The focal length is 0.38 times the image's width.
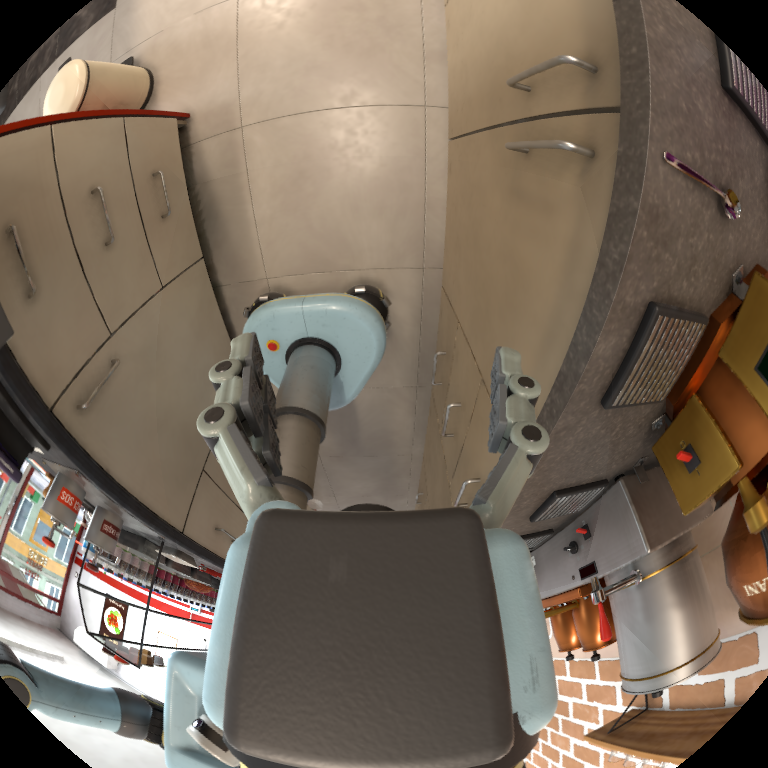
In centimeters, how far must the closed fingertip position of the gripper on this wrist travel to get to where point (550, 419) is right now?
25.1

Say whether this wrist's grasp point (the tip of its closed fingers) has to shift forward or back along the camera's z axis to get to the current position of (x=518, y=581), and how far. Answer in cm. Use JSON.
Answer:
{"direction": "back", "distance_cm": 10.4}

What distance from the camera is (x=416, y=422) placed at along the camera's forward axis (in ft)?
5.26

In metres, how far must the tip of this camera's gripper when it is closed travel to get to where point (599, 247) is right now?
0.25

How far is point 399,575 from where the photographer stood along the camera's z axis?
0.03m

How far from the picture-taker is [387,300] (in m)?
0.95

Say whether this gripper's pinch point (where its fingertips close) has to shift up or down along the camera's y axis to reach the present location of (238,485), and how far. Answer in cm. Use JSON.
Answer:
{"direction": "down", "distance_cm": 3.8}

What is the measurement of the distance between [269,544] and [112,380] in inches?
30.22

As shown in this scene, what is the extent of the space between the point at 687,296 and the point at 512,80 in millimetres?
323

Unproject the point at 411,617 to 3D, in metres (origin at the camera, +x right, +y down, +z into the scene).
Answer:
(0.003, 0.025, 0.024)

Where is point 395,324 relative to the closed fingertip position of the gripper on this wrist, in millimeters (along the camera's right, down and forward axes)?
(50, -235, 1034)

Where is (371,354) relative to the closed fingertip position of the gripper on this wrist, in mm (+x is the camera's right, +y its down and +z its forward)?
(-39, -88, 816)

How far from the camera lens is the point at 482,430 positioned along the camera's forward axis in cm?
60.5

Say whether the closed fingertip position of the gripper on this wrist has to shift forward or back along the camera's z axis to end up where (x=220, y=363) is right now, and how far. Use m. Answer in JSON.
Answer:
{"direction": "back", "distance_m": 0.037}

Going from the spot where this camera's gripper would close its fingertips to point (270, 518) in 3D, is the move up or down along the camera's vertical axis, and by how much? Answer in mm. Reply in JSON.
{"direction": "down", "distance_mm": 28}

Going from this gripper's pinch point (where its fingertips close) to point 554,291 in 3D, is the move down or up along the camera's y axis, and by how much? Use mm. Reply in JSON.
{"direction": "up", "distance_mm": 102}

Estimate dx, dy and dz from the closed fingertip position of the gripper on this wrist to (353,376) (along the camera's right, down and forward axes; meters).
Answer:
(-0.105, -0.016, 0.879)

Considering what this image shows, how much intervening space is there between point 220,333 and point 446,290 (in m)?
0.86

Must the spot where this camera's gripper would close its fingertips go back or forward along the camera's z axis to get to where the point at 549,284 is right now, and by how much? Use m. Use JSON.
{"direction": "forward", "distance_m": 0.162}

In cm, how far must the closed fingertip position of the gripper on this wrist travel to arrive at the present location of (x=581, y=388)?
22.6
